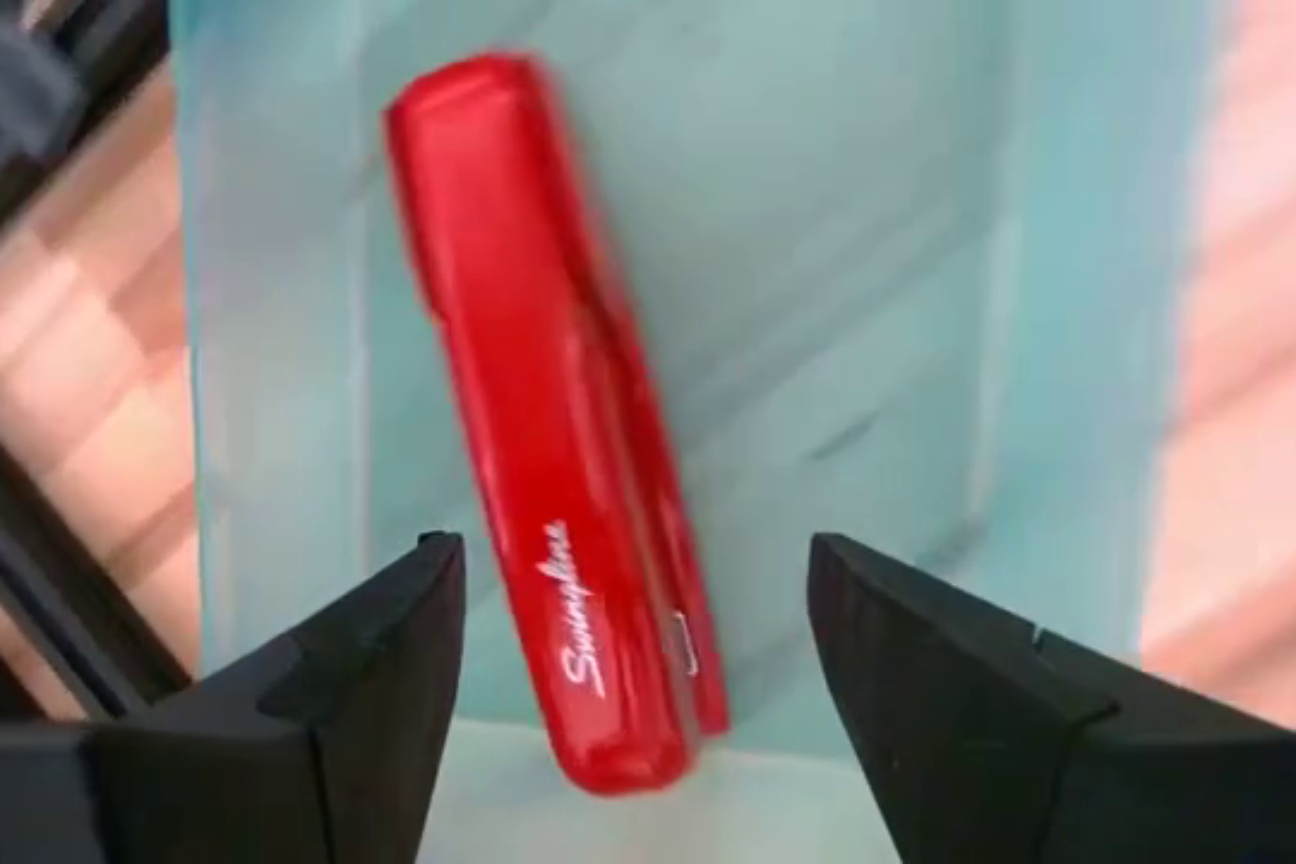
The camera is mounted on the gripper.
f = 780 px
Query: whats closer to the camera the teal bin at [889, 171] or the red stapler at [526, 296]
Result: red stapler
